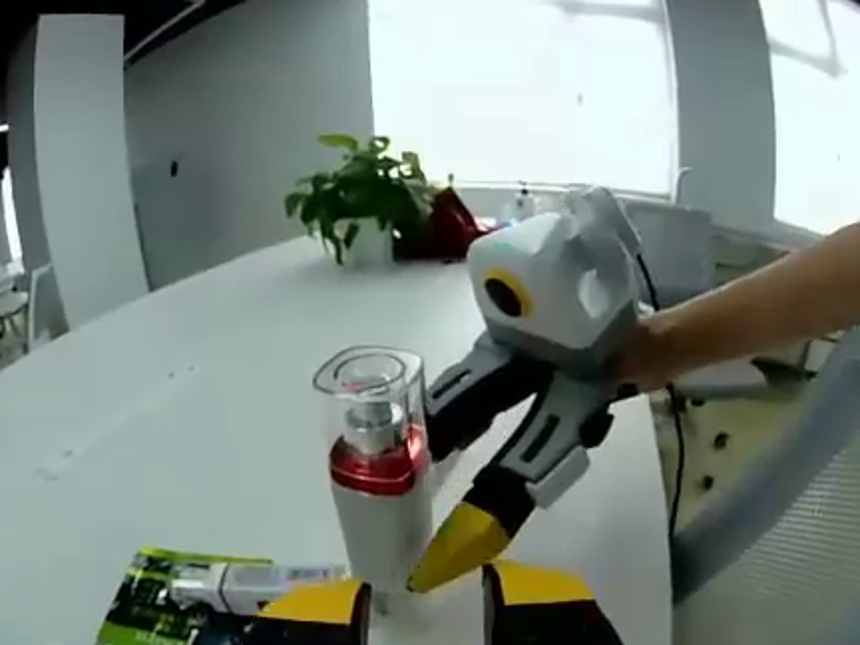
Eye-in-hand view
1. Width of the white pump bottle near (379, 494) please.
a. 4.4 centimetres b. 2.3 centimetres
a.
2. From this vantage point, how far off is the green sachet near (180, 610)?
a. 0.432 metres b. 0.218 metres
b.
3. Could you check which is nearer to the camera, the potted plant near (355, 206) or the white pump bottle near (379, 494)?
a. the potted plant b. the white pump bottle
b.
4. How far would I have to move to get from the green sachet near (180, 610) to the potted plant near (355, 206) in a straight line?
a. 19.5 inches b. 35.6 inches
b.
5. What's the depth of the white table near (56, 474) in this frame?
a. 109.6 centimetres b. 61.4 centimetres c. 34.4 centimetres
c.
